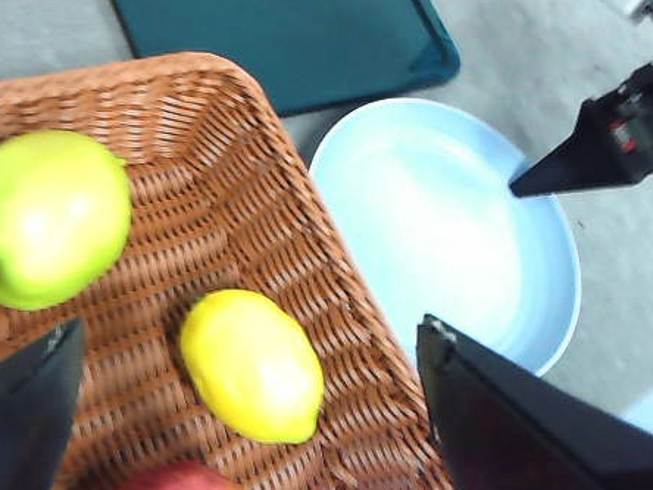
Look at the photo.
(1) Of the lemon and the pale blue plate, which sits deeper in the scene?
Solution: The pale blue plate
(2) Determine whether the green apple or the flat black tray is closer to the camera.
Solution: The green apple
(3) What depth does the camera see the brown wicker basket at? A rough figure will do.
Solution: 39 cm
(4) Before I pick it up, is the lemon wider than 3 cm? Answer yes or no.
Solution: Yes
